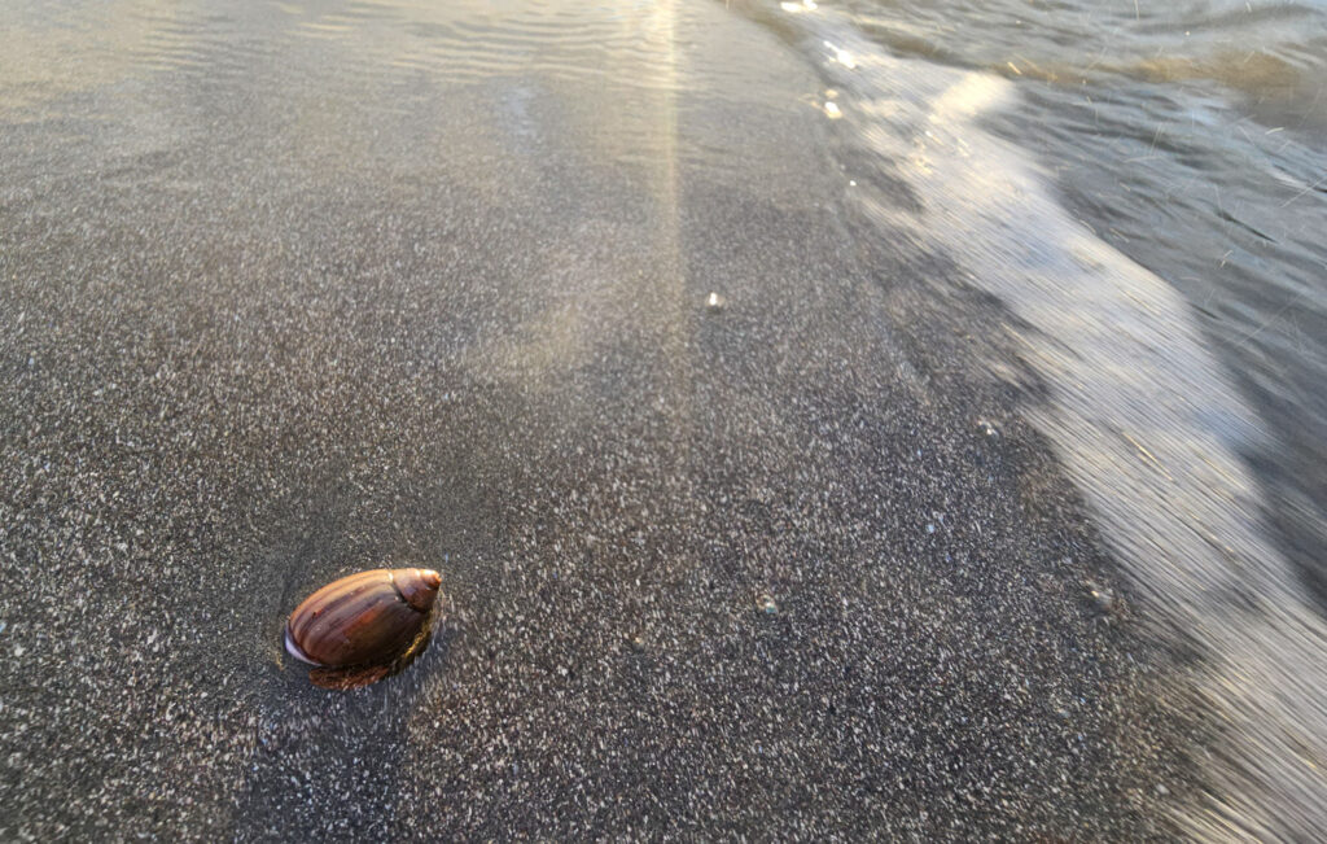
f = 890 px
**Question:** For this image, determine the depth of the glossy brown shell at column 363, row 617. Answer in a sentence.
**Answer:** Looking through the camera, the glossy brown shell at column 363, row 617 is about 0.221 m away.

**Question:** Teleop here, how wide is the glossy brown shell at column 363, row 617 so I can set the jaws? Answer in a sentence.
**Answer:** The glossy brown shell at column 363, row 617 has a width of 0.023 m.

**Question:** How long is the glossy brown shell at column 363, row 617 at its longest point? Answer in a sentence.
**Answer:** The estimate for the length of the glossy brown shell at column 363, row 617 is 0.042 m.

